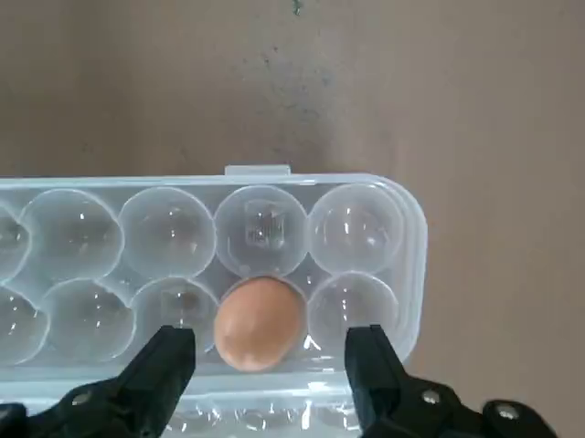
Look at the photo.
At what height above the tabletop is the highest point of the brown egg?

49mm

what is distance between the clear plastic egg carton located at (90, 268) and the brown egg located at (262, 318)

96mm

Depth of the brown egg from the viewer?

172mm

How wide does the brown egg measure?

48mm

